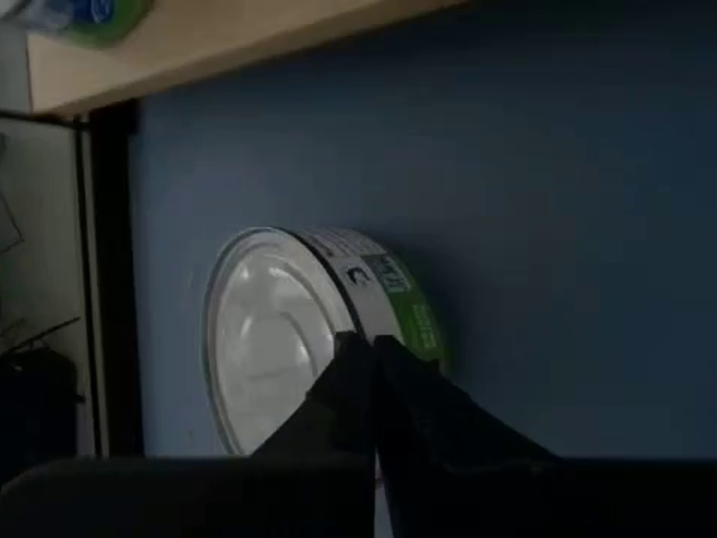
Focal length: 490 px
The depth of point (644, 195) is 5.0 inches.
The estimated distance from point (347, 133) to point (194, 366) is 5.2 inches.
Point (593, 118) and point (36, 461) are 83.7 inches apart.
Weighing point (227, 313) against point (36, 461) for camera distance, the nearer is point (227, 313).
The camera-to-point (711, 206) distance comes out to 4.7 inches.
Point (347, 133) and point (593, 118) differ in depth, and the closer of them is point (593, 118).
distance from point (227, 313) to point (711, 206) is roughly 5.5 inches
